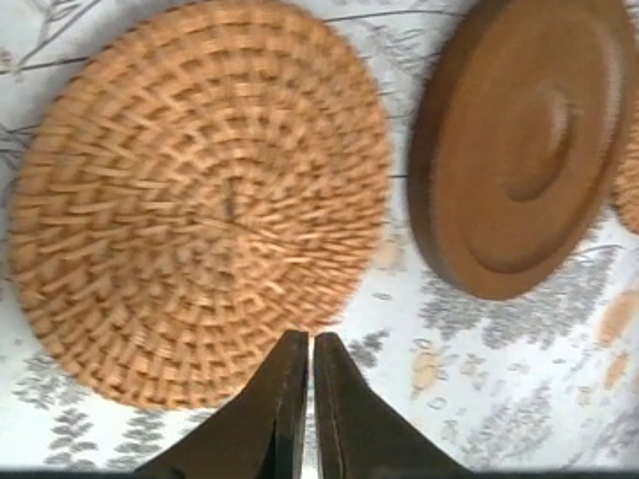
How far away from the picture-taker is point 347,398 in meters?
0.101

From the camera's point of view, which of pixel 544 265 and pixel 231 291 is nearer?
pixel 231 291

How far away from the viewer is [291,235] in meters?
0.174

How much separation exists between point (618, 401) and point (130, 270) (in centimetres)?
31.9

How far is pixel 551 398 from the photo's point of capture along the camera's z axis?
319 millimetres

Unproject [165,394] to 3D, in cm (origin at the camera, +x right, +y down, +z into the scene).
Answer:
(-3.7, 3.7, 16.6)

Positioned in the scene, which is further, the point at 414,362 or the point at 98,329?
the point at 414,362

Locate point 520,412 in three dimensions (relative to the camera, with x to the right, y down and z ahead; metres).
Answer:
(0.089, 0.077, 0.304)

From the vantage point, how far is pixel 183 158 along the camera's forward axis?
0.483ft

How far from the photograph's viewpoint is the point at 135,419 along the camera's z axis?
0.559 ft

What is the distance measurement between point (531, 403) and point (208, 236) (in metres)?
0.205

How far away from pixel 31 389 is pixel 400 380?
0.127 meters

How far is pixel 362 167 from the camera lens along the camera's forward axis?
18.0 cm

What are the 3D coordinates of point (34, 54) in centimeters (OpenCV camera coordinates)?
(-5.2, -3.4, 12.7)

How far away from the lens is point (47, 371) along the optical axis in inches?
5.93

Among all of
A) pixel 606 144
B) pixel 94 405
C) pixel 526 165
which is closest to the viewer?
pixel 94 405

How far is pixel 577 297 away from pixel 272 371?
0.224 m

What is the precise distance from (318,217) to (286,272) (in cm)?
1.6

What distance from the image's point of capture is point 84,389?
0.158m

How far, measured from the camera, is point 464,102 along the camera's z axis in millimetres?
193

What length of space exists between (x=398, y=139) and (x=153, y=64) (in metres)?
0.082

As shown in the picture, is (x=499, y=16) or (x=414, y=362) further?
(x=414, y=362)

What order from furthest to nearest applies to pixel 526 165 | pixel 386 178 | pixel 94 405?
pixel 526 165 > pixel 386 178 > pixel 94 405
